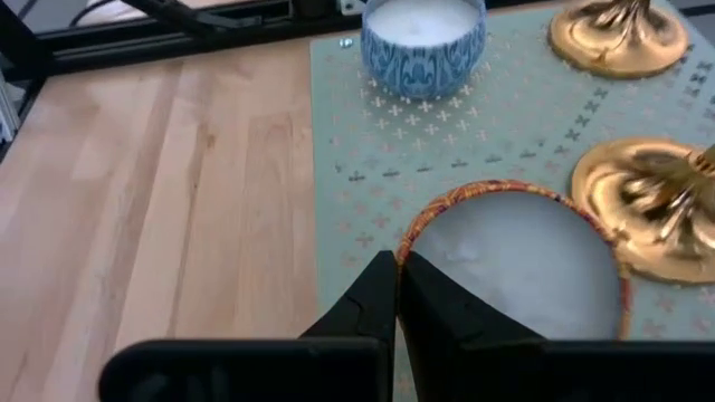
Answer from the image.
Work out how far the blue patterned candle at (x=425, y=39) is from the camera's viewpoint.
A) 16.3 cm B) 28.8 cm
A
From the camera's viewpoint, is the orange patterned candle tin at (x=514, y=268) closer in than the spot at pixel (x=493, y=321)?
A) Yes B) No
B
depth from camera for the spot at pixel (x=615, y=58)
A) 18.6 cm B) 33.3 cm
A
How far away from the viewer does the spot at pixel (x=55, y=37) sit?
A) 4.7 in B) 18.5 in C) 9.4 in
B
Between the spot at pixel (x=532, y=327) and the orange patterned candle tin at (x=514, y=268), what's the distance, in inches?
0.7 in
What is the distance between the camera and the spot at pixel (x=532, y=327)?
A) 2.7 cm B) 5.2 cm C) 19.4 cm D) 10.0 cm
D
